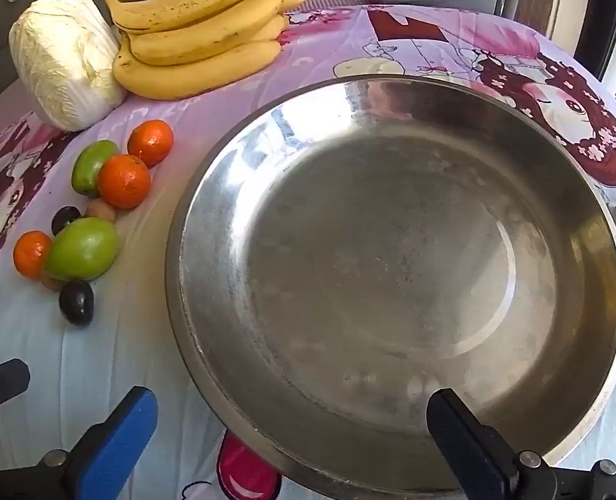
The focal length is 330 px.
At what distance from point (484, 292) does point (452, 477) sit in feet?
0.295

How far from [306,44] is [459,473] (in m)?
0.361

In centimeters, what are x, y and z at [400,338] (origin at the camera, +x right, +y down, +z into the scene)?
(4.2, 3.9, 13.9)

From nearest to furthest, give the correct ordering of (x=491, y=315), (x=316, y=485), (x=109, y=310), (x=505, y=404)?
(x=316, y=485)
(x=505, y=404)
(x=491, y=315)
(x=109, y=310)

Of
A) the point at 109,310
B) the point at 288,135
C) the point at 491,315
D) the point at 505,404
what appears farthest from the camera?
the point at 288,135

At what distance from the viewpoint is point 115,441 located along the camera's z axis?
0.211ft

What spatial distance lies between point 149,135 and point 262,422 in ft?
0.674

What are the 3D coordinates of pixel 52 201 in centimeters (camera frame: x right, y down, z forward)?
(-23.5, -5.5, 23.1)

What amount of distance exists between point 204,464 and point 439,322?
12.6 cm

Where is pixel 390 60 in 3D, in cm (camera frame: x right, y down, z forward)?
(7.6, -17.4, 25.2)

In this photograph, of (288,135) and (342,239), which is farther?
(288,135)

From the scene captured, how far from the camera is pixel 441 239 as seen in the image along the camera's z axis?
6.40 inches

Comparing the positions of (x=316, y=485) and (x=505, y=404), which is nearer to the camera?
(x=316, y=485)

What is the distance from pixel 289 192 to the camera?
0.188 m

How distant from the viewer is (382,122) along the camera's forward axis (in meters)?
0.200

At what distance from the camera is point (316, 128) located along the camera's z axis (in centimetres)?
19.8

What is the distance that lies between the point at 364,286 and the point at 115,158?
185 millimetres

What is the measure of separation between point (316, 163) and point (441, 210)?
0.080 m

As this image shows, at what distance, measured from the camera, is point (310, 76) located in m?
0.242

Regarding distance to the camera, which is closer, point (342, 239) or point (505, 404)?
point (505, 404)

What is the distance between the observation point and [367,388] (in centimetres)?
12.9

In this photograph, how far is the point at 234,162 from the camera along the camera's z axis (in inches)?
6.93

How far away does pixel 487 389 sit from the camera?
0.393 feet
